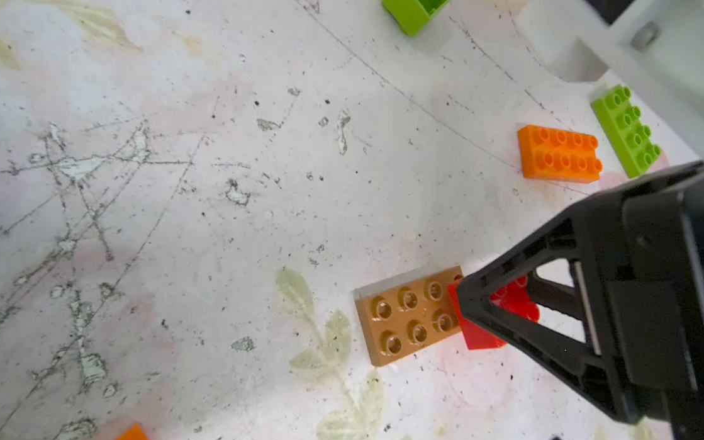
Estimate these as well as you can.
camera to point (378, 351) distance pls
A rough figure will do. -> 20 cm from the camera.
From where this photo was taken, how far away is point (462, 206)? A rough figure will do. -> Somewhere near 26 cm.
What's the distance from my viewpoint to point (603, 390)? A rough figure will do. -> It's about 14 cm away.
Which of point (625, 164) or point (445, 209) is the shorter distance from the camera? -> The nearer one is point (445, 209).
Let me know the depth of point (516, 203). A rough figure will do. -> Depth: 28 cm.
